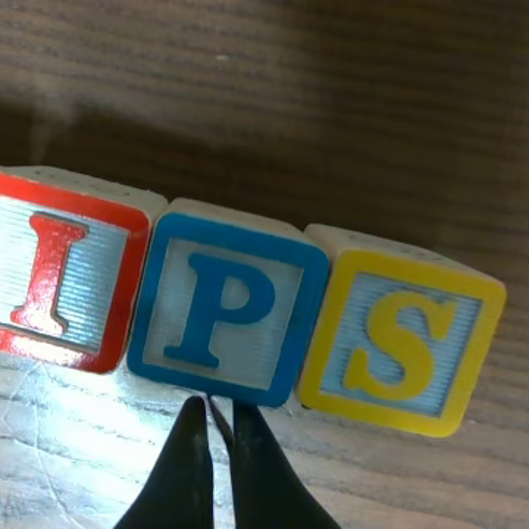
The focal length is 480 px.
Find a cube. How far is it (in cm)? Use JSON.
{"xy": [410, 309], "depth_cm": 8.0}
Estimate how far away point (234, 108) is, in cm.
10.3
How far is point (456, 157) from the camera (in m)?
0.104
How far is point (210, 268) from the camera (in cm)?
7.9
